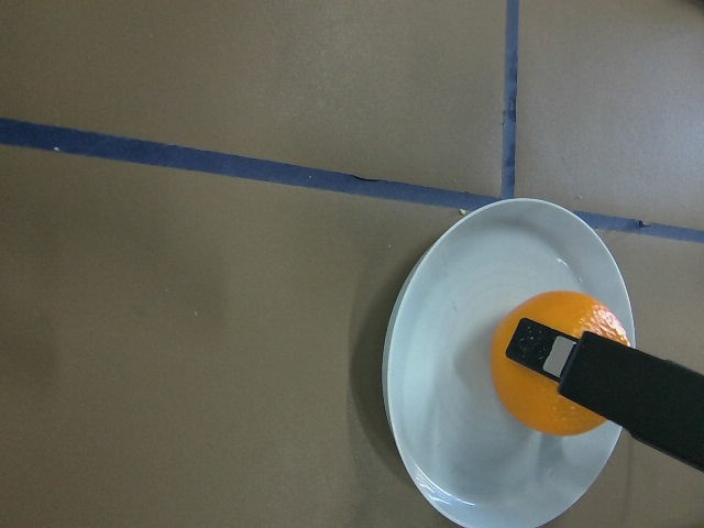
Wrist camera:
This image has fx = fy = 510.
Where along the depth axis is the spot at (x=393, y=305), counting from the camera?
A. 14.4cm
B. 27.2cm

B

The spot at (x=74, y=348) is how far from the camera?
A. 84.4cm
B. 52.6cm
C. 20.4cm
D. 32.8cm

C

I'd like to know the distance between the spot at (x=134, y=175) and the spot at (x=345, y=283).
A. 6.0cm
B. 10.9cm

B

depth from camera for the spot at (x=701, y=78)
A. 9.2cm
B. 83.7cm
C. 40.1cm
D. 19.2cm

C

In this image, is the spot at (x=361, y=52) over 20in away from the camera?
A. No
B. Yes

A

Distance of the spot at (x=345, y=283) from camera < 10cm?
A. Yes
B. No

B

